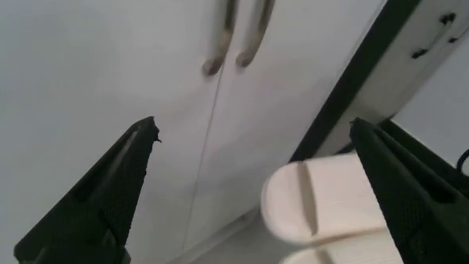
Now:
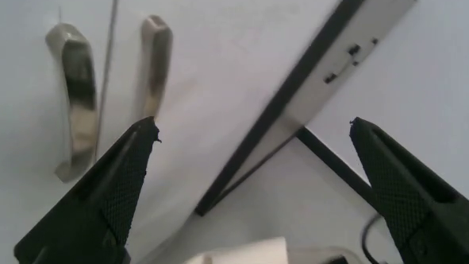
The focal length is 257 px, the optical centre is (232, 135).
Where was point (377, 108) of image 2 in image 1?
out of view
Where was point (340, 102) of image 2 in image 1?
[434, 88]
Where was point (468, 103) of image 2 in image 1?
out of view
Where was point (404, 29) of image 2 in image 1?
out of view
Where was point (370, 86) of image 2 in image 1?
out of view
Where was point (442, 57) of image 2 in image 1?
out of view
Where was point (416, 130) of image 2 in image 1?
out of view
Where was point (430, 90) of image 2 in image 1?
out of view
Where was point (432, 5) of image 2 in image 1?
out of view
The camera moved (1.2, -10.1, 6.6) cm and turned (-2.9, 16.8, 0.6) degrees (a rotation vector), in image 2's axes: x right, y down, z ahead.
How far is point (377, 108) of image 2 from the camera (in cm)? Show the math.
Same point in image 1: out of view, so can't triangulate
Depth by eye ~ 95.3 cm
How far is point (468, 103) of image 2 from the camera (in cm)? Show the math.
Same point in image 1: out of view, so can't triangulate
Depth by eye ~ 80.2 cm
